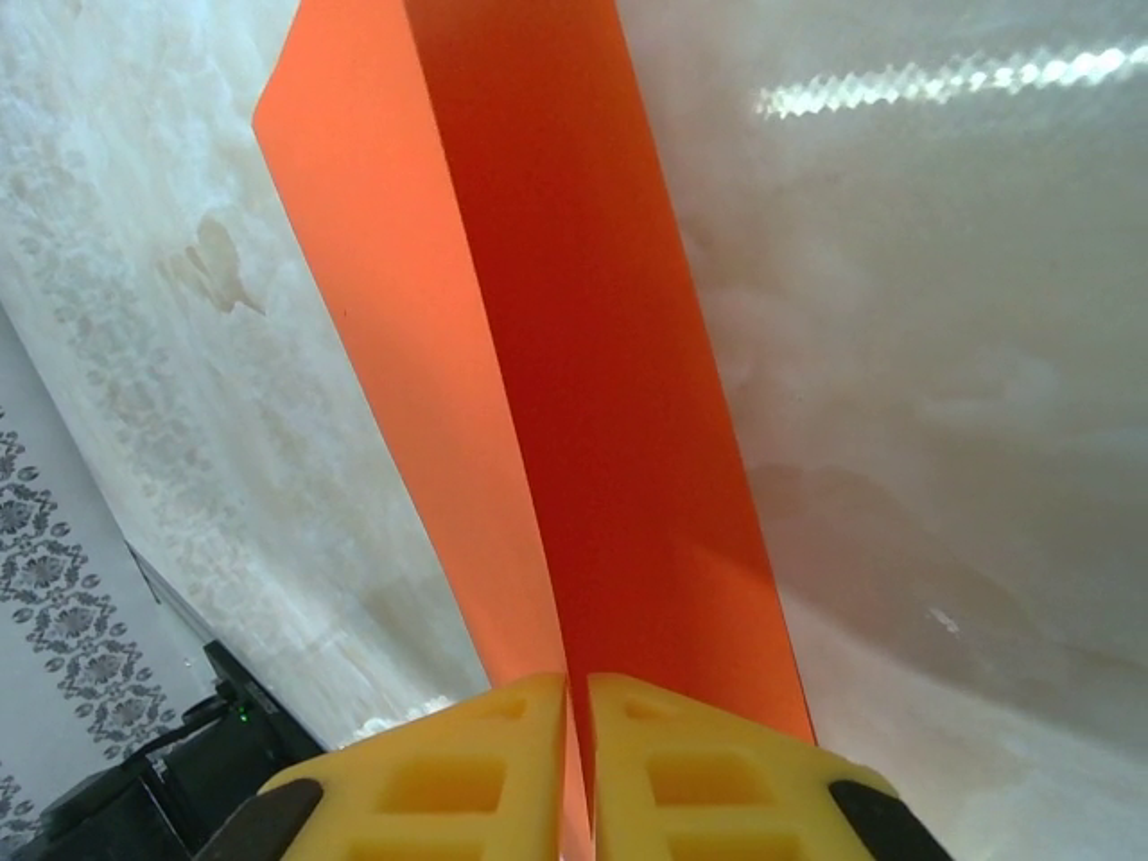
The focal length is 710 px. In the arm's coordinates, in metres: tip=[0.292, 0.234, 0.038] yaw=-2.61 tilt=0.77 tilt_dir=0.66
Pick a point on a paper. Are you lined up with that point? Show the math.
Paper: pixel (539, 359)
Spot straight below the gripper: (703, 596)
Offset right in the image ≈ -0.014 m
Offset up in the image ≈ 0.044 m
Image right, in the arm's axes = (cos(yaw), sin(yaw)) = (cos(-2.61), sin(-2.61)) = (-0.862, -0.507)
Image up, in the arm's axes = (-sin(yaw), cos(yaw)) = (0.507, -0.862)
Move = offset right · image right + offset up · image up = -0.014 · (-0.862, -0.507) + 0.044 · (0.507, -0.862) = (0.034, -0.031) m
New position = tip + move = (0.292, 0.234) + (0.034, -0.031) = (0.326, 0.203) m
Distance to move = √(0.034² + (-0.031)²) = 0.046 m
Lined up (within 0.02 m)? 0.046 ≥ 0.02, so no
